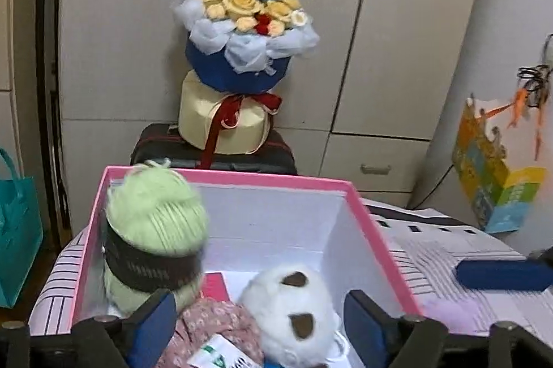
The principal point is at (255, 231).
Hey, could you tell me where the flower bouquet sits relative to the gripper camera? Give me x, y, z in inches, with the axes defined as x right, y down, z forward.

-0.6, -10.5, 26.1

